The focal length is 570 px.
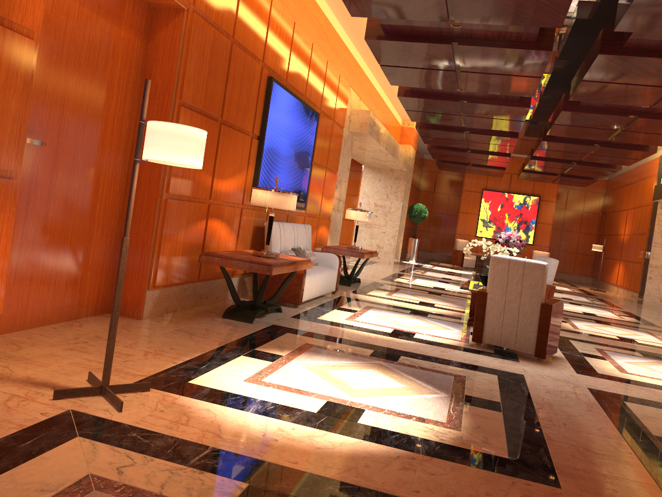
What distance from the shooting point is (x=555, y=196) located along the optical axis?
65.7ft

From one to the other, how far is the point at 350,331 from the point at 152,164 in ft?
8.10

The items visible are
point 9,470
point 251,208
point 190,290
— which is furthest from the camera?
point 251,208

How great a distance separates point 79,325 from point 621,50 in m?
6.02

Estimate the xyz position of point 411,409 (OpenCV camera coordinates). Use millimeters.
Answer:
(491, 1124, 3496)

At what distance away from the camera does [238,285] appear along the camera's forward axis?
6.73m

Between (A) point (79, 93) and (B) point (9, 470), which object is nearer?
(B) point (9, 470)

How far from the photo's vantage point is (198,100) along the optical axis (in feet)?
16.8

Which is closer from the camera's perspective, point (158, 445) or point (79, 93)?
point (158, 445)

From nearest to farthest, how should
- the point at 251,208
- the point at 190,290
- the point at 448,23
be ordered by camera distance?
the point at 190,290, the point at 448,23, the point at 251,208

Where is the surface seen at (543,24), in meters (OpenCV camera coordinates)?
(2.11, -1.99, 5.68)

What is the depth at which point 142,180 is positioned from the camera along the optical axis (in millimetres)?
4851

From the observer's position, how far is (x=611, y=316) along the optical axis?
10775mm

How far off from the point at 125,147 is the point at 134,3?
3.83 ft

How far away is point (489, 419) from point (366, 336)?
208 centimetres

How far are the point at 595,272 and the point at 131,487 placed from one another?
21.8m

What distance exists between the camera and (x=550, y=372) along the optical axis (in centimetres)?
514

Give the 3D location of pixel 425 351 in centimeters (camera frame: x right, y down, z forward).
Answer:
(87, 115, 527)

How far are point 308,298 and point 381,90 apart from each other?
298 inches

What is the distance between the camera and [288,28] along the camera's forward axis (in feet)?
22.8

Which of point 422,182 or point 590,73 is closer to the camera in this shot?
point 590,73

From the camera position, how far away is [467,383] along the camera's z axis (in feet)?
14.2

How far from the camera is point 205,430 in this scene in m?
2.74
